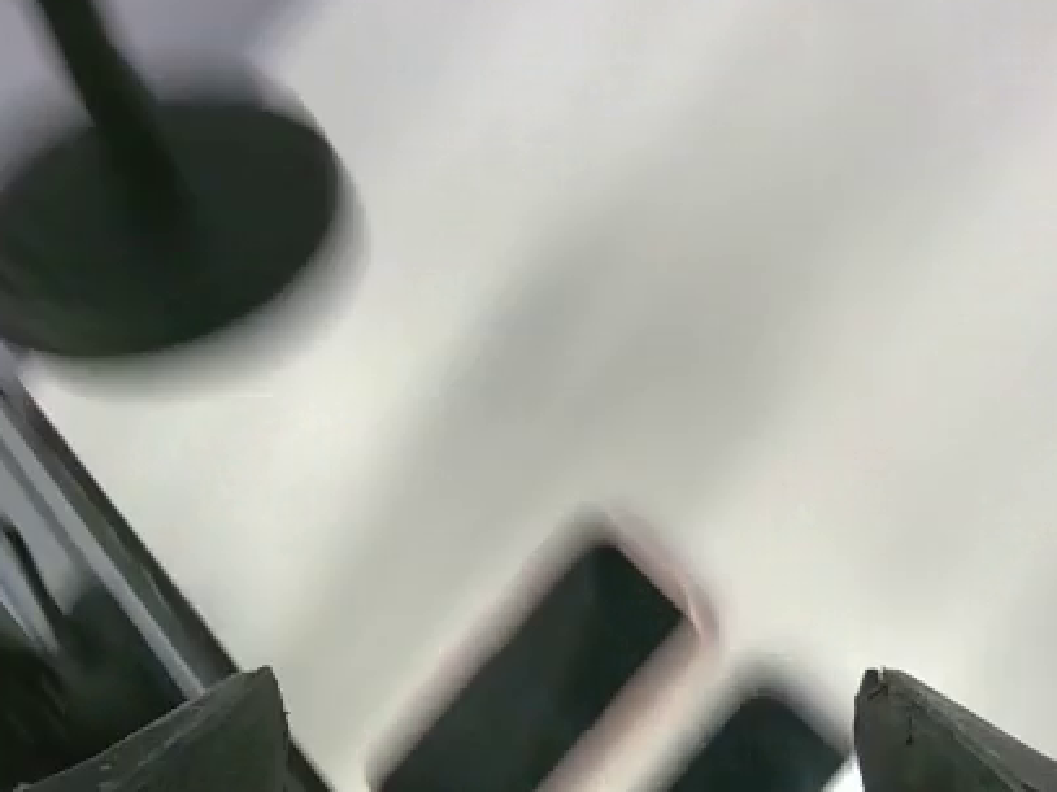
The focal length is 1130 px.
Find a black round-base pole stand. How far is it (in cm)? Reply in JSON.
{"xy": [159, 219], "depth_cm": 30.4}
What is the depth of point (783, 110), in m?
0.457
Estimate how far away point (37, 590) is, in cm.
60.1
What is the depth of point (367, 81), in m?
0.587
